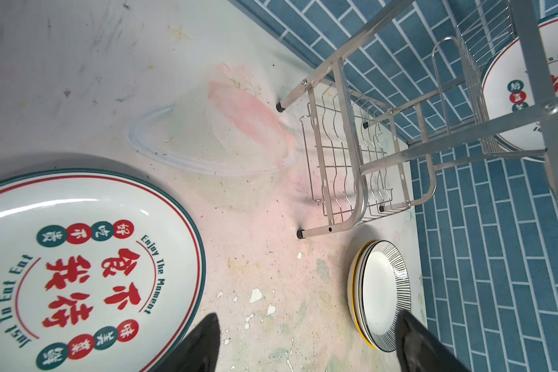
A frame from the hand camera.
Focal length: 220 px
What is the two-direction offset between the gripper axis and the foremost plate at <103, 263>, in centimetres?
20.3 centimetres to the left and 7.2 centimetres down

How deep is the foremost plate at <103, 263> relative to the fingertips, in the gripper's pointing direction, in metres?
0.103 metres

